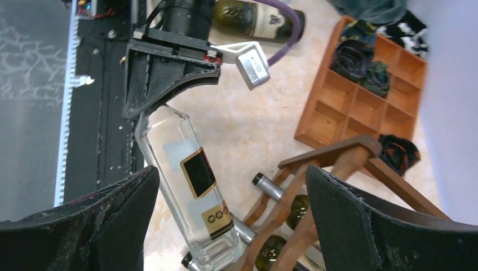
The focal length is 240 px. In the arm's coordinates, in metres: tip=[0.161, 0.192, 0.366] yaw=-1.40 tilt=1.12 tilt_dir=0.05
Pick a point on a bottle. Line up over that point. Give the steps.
Bottle: pixel (164, 135)
Going straight down, the gripper lands at: (205, 183)
Gap right in the picture ≈ -0.049 m
Gap up in the picture ≈ 0.052 m
Picture right, in the arm's axes = (cos(yaw), sin(yaw)) = (cos(-1.40), sin(-1.40)) = (0.170, -0.985)
Picture up, in the arm's axes = (-sin(yaw), cos(yaw)) = (0.985, 0.170)
Move = gap right × picture right + gap up × picture up = -0.049 × (0.170, -0.985) + 0.052 × (0.985, 0.170) = (0.043, 0.057) m
New position = tip + move = (0.161, 0.192) + (0.043, 0.057) = (0.204, 0.249) m
Length of the move = √(0.043² + 0.057²) = 0.071 m
Lined up before the move (within 0.02 m)? 0.071 ≥ 0.02, so no
